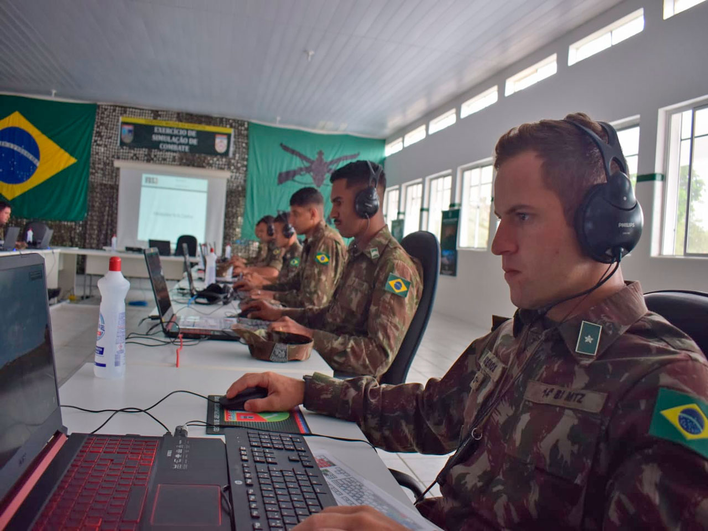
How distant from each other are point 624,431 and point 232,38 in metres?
6.30

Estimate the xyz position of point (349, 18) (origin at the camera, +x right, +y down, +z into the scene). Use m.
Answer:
(-0.04, -2.53, 5.21)

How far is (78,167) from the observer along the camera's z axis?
30.6ft

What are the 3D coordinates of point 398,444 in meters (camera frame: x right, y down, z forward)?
(0.09, 0.38, 1.08)

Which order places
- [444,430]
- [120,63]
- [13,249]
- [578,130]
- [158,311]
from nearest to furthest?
[578,130], [444,430], [158,311], [13,249], [120,63]

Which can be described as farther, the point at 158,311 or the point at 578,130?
the point at 158,311

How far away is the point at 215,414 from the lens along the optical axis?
1033 mm

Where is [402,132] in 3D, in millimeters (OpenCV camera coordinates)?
(928, -2550, 9742)

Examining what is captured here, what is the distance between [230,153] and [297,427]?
9.50 meters

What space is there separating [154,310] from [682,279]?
3.70m

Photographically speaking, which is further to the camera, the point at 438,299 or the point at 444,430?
the point at 438,299

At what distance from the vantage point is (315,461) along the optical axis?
81cm

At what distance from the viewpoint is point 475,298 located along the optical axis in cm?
680

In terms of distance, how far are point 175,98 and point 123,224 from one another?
2548 millimetres

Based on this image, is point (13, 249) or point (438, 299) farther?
point (438, 299)

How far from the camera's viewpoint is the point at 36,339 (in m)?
0.70

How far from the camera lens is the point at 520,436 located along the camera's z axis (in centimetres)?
74

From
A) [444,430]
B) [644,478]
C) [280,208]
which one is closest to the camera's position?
[644,478]

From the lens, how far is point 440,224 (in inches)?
318

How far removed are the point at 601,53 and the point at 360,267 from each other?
4040 mm

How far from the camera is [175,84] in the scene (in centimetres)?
797

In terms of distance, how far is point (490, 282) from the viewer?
6.42m

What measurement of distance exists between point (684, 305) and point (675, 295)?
1.6 inches
